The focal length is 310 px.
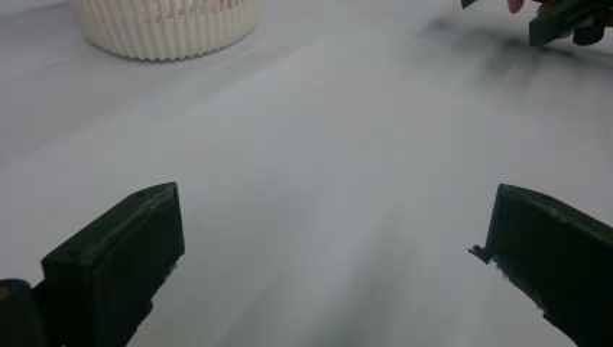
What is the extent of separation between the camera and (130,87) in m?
0.215

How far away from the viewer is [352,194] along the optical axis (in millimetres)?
176

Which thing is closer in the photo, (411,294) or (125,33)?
(411,294)

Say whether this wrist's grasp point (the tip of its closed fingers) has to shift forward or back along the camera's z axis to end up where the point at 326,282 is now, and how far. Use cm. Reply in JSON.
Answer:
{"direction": "forward", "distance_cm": 2.6}

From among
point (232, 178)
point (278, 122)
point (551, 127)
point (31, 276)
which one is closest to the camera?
point (31, 276)

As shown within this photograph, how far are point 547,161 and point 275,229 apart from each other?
0.197 m

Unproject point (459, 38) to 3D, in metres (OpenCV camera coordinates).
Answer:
(0.165, -0.147, 0.338)

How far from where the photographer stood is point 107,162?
0.559 ft

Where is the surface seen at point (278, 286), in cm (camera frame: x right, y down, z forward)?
(-1.2, 4.9, 13.6)

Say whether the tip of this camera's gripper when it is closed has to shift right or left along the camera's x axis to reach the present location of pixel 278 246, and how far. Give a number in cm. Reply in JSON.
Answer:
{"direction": "left", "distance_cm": 2.3}

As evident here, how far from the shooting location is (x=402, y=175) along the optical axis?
19.0 centimetres

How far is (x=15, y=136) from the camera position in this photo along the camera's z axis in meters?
0.175

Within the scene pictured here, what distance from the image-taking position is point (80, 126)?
18.6 centimetres

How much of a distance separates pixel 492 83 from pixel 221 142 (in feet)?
0.807

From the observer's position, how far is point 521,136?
23.2 cm

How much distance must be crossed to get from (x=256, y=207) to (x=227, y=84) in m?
0.112

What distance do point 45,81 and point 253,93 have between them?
139 mm

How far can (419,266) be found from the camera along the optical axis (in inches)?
5.92

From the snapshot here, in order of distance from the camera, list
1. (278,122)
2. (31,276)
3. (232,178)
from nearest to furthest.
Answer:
(31,276), (232,178), (278,122)

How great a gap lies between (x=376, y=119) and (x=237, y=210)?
0.400ft

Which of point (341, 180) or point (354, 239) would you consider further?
point (341, 180)

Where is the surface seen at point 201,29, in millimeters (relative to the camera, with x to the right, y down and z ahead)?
(-78, -107, 231)

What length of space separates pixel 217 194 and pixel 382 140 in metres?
0.112

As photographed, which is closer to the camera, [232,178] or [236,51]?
[232,178]

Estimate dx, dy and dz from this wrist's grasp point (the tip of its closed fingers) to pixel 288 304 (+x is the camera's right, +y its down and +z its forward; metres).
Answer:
(-0.017, 0.047, 0.018)

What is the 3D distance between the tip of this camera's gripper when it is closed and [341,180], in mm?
69

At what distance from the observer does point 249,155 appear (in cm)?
18.6
